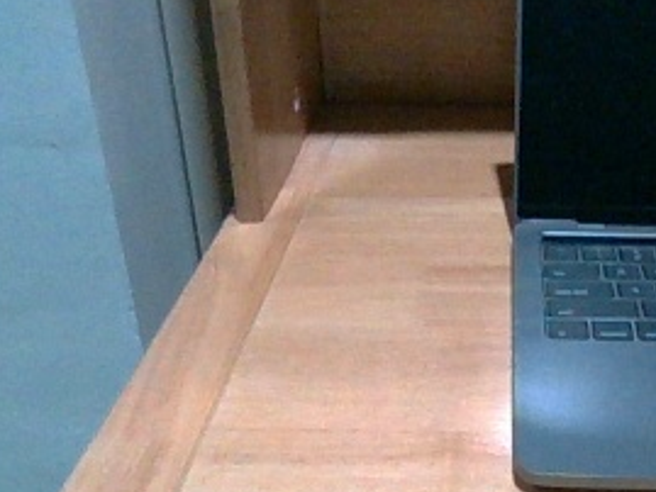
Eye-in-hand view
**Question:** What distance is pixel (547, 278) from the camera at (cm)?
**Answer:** 45.2 cm.

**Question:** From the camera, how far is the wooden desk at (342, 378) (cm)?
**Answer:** 40.8 cm.

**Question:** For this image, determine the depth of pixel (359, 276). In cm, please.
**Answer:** 48.9 cm.

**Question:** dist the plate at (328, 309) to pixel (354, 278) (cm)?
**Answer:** This image doesn't seem to have a plate in it.

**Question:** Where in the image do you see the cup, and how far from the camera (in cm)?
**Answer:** I don't see any cup in this image.

